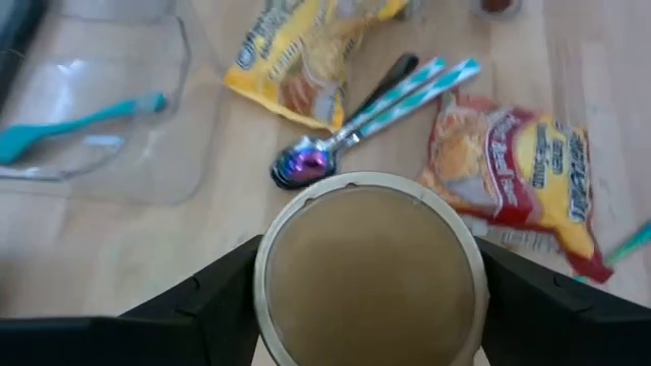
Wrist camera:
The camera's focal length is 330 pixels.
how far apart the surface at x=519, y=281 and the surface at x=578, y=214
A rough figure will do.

Roughly 141 millimetres in a straight line.

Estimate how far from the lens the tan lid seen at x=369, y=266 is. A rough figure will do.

Roughly 85 millimetres.

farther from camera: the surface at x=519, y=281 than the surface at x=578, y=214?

No

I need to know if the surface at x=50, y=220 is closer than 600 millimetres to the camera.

Yes

